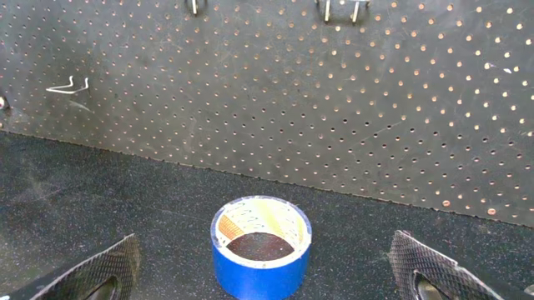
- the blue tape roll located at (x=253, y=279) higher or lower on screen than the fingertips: Lower.
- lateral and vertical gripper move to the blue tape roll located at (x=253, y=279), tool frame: Left: 12 millimetres, then down: 122 millimetres.
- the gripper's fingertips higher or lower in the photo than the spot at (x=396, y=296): Higher.
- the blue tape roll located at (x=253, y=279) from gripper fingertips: 142 millimetres.
